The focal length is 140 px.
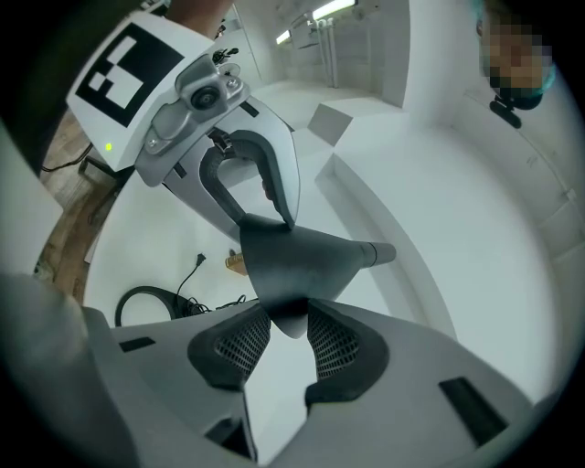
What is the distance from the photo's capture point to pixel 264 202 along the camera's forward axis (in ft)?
2.85

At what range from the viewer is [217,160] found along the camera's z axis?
11.6cm

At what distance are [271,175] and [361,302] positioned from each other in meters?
0.62

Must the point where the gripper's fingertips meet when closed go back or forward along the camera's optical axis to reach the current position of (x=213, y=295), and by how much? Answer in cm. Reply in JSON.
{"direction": "forward", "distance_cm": 30.5}

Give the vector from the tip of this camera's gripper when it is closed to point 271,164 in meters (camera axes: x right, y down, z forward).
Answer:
(-0.011, -0.114, 0.008)

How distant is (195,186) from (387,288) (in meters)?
0.71

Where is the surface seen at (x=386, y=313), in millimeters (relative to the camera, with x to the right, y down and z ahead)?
(398, 347, 470)

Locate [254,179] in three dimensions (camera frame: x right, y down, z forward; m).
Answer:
(-0.212, -0.297, 0.737)

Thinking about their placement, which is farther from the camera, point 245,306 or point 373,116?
point 373,116

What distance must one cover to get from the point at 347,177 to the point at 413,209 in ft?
1.28

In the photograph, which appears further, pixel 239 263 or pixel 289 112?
pixel 289 112

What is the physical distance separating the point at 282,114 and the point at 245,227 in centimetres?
185.2

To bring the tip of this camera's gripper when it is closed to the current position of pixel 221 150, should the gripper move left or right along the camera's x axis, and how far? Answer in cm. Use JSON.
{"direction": "left", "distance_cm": 6.0}

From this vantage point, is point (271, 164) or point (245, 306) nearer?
point (245, 306)

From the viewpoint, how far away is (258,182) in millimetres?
758

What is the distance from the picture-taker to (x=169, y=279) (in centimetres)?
27.4

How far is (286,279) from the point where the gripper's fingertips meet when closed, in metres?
0.01

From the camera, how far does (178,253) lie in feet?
1.09

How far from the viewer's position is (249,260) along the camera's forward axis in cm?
10.8

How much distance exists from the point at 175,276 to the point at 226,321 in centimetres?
38.0

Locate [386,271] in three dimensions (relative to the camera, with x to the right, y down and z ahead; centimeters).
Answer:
(43.0, 18.2, 55.0)

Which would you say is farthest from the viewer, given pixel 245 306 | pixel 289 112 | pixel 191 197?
pixel 289 112

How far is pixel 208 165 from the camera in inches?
4.33

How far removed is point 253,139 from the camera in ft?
0.35

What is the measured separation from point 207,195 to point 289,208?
77 millimetres

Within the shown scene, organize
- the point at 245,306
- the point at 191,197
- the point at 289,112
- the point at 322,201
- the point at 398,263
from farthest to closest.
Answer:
the point at 289,112
the point at 322,201
the point at 398,263
the point at 191,197
the point at 245,306

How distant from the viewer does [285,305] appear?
0.313ft
